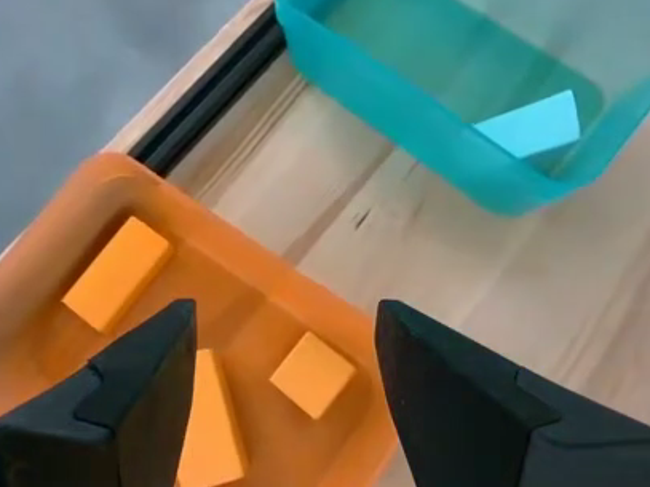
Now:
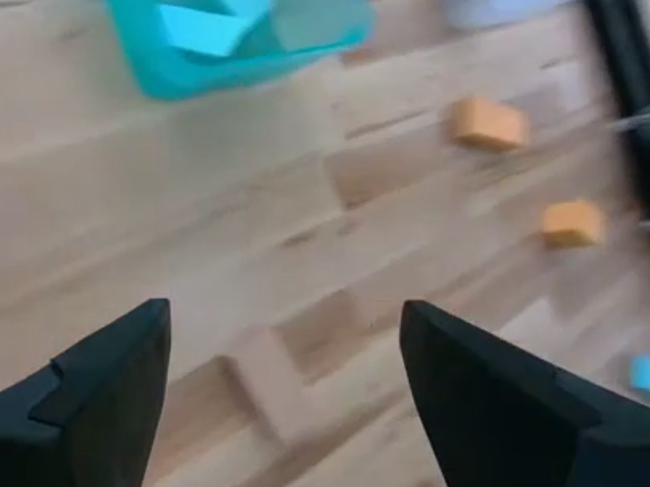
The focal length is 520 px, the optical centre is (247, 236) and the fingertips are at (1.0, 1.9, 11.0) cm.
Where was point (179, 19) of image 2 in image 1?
[497, 132]
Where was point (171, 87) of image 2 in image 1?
[530, 193]
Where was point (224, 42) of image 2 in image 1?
[566, 127]
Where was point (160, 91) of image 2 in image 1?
[519, 205]
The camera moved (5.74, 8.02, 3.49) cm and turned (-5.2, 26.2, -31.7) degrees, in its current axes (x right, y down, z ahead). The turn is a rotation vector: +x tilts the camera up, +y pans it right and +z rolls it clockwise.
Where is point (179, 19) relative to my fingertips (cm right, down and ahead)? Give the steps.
In image 1: (497, 132)
Lens distortion: small
With the camera's turn undone = (497, 132) rotated by (5.2, -26.2, 31.7) degrees = (281, 171)
Parallax in y = 171 - 19 = 152 px
Pixels from centre = 171 - 236 = -65 px
Depth = (focal length * move down - pixels from centre * move ahead) / parallax = (520 * 8.02 - (-65) * 3.49) / 152 = (4170.4 - (-226.85)) / 152 = 4397.25 / 152 = 28.9 cm
Right of the camera = (x - centre x) * depth / focal length = (179 - 247) * 28.9 / 520 = -3.8 cm
Down from the camera = (y - centre y) * depth / focal length = (19 - 236) * 28.9 / 520 = -12.1 cm
From the fingertips = (right, down, depth) - fingertips = (-3.8, -12.1, 28.9) - (1.0, 1.9, 11.0) = (-4.8, -14.0, 17.9) cm
Is that point where the fingertips would close? no
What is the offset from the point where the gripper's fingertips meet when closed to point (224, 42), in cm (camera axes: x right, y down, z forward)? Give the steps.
In image 1: (566, 127)
Lens distortion: small
With the camera's turn undone = (566, 127) rotated by (5.2, -26.2, 31.7) degrees = (326, 199)
Parallax in y = 199 - 42 = 157 px
Pixels from centre = 199 - 236 = -37 px
Depth = (focal length * move down - pixels from centre * move ahead) / parallax = (520 * 8.02 - (-37) * 3.49) / 157 = (4170.4 - (-129.13)) / 157 = 4299.53 / 157 = 27.4 cm
Right of the camera = (x - centre x) * depth / focal length = (224 - 247) * 27.4 / 520 = -1.2 cm
Down from the camera = (y - centre y) * depth / focal length = (42 - 236) * 27.4 / 520 = -10.2 cm
From the fingertips = (right, down, depth) - fingertips = (-1.2, -10.2, 27.4) - (1.0, 1.9, 11.0) = (-2.2, -12.1, 16.4) cm
Is that point where the fingertips would close? no
